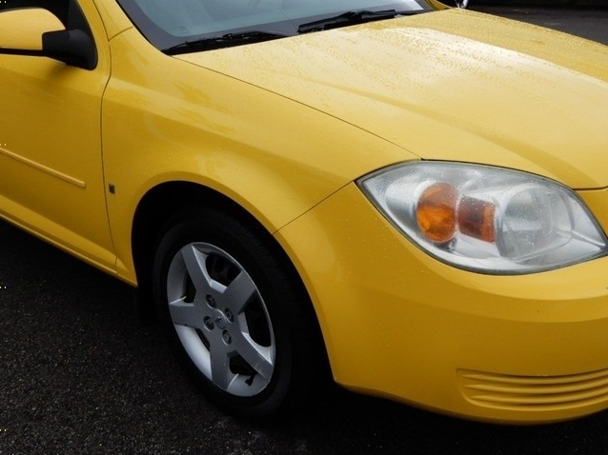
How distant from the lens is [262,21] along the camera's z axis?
2.45 metres

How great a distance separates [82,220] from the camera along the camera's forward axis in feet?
8.10

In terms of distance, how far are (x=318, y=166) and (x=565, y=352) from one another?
0.68 meters

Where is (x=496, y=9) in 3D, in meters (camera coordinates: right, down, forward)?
(3.18, -3.61, 12.15)

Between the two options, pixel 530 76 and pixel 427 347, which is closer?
pixel 427 347

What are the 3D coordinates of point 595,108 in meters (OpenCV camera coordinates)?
(0.78, -0.32, 1.99)

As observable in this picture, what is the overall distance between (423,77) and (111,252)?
113 cm

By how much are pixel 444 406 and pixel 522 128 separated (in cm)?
70

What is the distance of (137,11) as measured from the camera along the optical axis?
2283mm

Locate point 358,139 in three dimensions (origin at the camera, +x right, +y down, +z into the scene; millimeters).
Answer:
(128, -207, 1739)

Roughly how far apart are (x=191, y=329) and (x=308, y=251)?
68cm

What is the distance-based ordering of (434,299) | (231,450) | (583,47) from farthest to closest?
1. (583,47)
2. (231,450)
3. (434,299)

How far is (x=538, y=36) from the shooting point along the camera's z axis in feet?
8.76

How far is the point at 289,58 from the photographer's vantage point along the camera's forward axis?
7.04 feet

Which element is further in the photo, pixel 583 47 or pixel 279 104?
pixel 583 47

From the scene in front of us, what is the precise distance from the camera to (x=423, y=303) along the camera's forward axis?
1.66 meters

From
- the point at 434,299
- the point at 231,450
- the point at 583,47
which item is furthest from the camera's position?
the point at 583,47

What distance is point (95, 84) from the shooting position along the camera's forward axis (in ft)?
7.41

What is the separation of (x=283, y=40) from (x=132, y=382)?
1193 mm

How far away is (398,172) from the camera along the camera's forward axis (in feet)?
5.55

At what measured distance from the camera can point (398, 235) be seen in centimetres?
166

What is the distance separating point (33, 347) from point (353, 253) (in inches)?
56.6
